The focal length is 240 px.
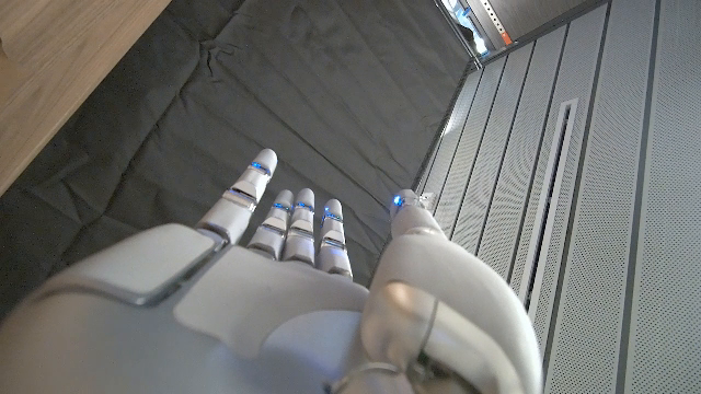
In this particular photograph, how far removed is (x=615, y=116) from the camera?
1.232m

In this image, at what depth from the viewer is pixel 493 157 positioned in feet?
5.515

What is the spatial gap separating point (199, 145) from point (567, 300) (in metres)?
1.475

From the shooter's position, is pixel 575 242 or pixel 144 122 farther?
pixel 575 242

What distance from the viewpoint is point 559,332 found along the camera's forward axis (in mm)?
1017

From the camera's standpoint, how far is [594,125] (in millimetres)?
1286

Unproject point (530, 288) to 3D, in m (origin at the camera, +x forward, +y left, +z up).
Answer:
(1.169, -0.890, -0.381)

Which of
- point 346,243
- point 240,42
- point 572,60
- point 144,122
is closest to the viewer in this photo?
point 144,122

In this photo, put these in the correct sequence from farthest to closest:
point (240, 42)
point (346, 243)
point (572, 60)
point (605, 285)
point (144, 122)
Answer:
point (572, 60) > point (605, 285) > point (346, 243) > point (240, 42) > point (144, 122)

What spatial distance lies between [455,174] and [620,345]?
1213 mm

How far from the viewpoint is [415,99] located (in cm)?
100.4

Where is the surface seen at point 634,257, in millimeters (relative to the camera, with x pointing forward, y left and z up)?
(955, -1136, -200)

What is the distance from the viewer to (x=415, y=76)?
3.327 ft

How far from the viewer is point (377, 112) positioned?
89.8 cm

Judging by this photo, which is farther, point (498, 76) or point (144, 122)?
point (498, 76)

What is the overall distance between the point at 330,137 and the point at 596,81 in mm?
1655

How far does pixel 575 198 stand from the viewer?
119.7 cm

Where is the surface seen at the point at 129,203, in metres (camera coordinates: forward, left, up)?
(0.510, 0.453, 0.000)

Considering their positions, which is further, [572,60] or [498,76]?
[498,76]

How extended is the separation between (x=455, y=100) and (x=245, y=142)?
959 mm

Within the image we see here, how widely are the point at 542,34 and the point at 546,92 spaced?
24.24 inches

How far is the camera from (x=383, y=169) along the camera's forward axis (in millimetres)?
908

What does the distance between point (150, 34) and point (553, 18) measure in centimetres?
257.0
